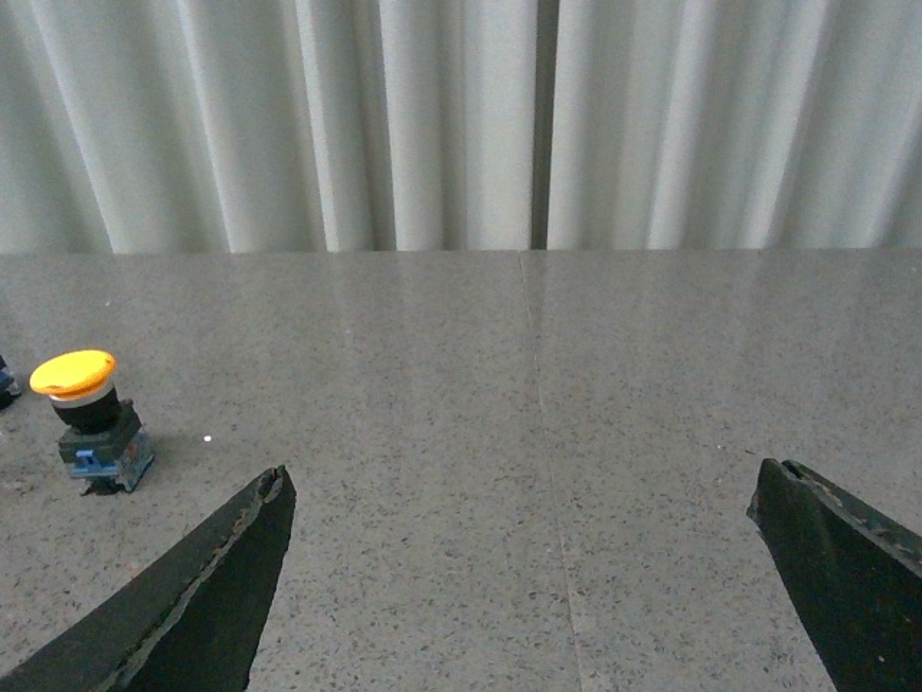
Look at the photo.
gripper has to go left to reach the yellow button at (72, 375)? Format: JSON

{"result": true}

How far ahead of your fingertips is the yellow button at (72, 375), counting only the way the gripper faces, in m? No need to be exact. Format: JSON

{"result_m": 0.17}

